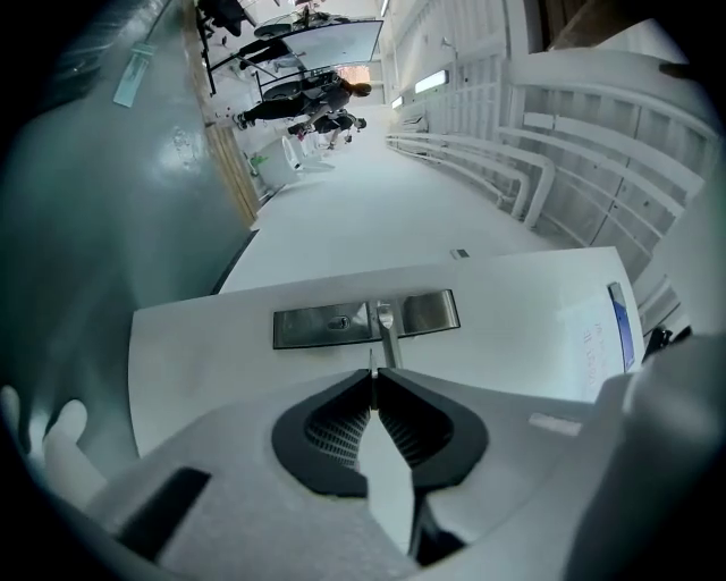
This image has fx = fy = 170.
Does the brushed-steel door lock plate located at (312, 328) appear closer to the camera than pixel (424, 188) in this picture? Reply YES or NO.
YES
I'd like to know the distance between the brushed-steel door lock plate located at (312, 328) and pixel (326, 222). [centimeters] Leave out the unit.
114.8
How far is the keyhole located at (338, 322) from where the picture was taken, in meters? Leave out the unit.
0.271
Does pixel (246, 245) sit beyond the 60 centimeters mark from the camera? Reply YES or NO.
YES
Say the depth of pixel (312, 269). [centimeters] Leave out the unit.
91.0
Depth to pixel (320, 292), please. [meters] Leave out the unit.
0.298
